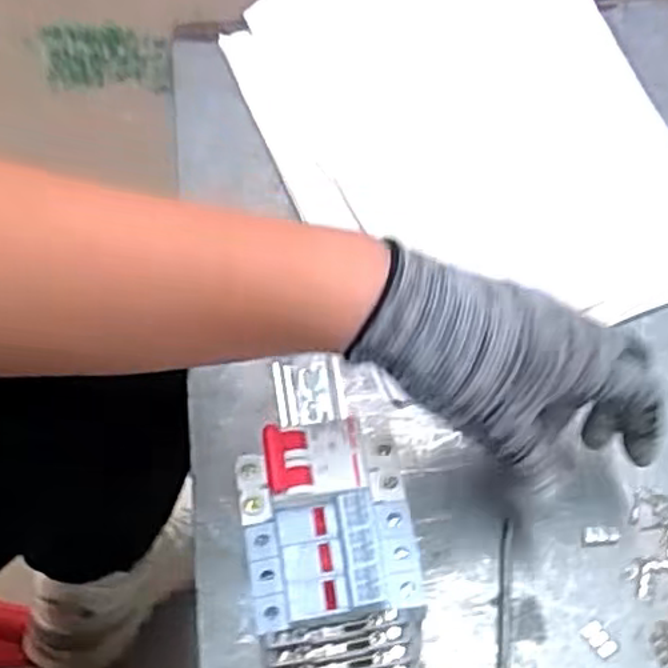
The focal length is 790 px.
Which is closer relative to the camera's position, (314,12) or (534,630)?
(534,630)

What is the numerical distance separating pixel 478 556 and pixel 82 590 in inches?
16.89

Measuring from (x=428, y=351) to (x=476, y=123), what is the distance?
329mm

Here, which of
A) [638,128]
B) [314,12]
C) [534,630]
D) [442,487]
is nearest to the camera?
[534,630]

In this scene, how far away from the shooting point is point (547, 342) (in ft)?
1.05

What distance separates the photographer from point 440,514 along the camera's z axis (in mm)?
412

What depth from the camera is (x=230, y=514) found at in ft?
1.39

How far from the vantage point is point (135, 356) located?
1.134 ft

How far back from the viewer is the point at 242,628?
387 mm

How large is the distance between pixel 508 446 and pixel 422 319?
2.71 inches

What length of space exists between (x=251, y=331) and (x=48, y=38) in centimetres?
107.1

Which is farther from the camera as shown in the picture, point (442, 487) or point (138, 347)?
point (442, 487)

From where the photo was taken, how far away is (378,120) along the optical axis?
61.5 cm

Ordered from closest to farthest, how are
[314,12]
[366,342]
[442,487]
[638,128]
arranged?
[366,342] → [442,487] → [638,128] → [314,12]

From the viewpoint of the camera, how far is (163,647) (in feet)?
2.54

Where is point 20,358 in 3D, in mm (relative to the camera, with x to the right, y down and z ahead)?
(-124, 14, 350)

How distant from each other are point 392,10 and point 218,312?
0.35m

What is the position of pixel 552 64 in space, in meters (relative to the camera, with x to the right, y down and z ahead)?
(0.149, -0.173, 0.564)

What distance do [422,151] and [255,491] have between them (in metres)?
0.33

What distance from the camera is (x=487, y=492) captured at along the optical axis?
1.354 ft

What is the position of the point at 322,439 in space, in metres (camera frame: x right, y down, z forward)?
(-0.005, 0.049, 0.364)

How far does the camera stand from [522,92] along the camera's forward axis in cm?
57.8
